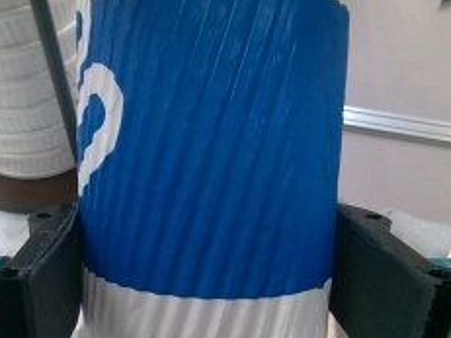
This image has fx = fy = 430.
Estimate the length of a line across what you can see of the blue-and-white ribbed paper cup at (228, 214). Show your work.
True size ≈ 4.7 cm
Opposite edges: (81, 214), (334, 214)
Size in pixels = 334 - 81 = 253 px
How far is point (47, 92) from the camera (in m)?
0.184
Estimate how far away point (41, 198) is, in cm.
22.1
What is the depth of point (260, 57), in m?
0.063
